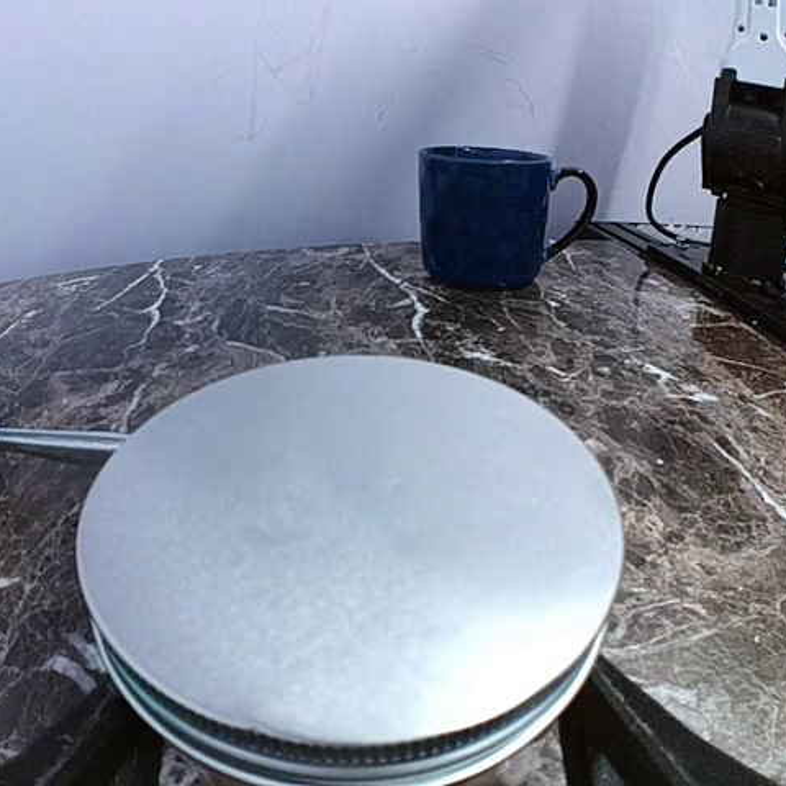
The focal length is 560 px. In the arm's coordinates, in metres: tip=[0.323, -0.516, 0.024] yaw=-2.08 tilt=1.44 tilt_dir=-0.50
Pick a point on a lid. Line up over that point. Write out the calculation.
Lid: at (356, 555)
Going straight down, the gripper lands at: (362, 692)
Gap right in the image ~ 0.000 m
Gap up in the image ~ -0.001 m
Image right, in the arm's axes = (cos(yaw), sin(yaw)) = (cos(-2.08), sin(-2.08)) = (-0.487, -0.873)
Image up, in the arm's axes = (-sin(yaw), cos(yaw)) = (0.873, -0.487)
Move = gap right * image right + gap up * image up = 0.000 * (-0.487, -0.873) + (-0.001) * (0.873, -0.487) = (-0.001, 0.000) m
New position = tip + move = (0.323, -0.516) + (-0.001, 0.000) = (0.322, -0.516) m
Length of the move = sqrt((-0.001)**2 + 0.000**2) = 0.001 m
Lined up already (within 0.02 m)? 0.001 < 0.02, so yes
